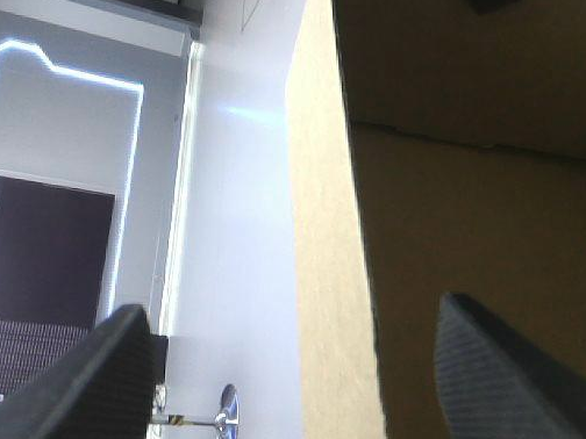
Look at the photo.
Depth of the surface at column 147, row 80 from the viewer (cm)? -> 237.6 cm
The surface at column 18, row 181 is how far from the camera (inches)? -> 85.7 in
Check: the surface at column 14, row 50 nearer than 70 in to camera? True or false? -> false
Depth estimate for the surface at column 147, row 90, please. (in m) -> 2.370 m
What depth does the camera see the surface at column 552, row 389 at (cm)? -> 8.3 cm
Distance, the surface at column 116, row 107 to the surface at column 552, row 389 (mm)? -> 2416 mm
